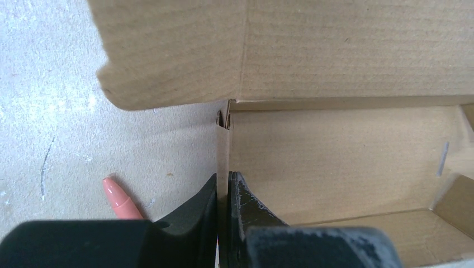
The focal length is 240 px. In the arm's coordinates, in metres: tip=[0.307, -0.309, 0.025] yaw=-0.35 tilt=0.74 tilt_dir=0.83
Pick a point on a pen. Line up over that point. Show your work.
Pen: at (122, 205)
Spot straight below the gripper: (222, 168)
Error right in the picture ≈ -0.061 m
Error up in the picture ≈ -0.014 m
Picture right, in the arm's axes = (cos(yaw), sin(yaw)) = (cos(-0.35), sin(-0.35)) = (0.939, -0.343)
Picture up, in the arm's axes = (-sin(yaw), cos(yaw)) = (0.343, 0.939)
Move = error right * picture right + error up * picture up = -0.061 * (0.939, -0.343) + (-0.014) * (0.343, 0.939) = (-0.062, 0.008) m
New position = tip + move = (0.307, -0.309) + (-0.062, 0.008) = (0.245, -0.301) m
Length of the move = sqrt((-0.062)^2 + 0.008^2) = 0.063 m
Lined up before the move (within 0.02 m)? 0.063 >= 0.02, so no
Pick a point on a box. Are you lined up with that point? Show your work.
Box: at (344, 73)
Spot straight below the gripper: (222, 168)
Error right in the picture ≈ 0.038 m
Error up in the picture ≈ 0.057 m
Picture right, in the arm's axes = (cos(yaw), sin(yaw)) = (cos(-0.35), sin(-0.35)) = (0.939, -0.343)
Picture up, in the arm's axes = (-sin(yaw), cos(yaw)) = (0.343, 0.939)
Move = error right * picture right + error up * picture up = 0.038 * (0.939, -0.343) + 0.057 * (0.343, 0.939) = (0.055, 0.040) m
New position = tip + move = (0.307, -0.309) + (0.055, 0.040) = (0.362, -0.269) m
Length of the move = sqrt(0.055^2 + 0.040^2) = 0.068 m
Lined up (within 0.02 m)? 0.068 >= 0.02, so no
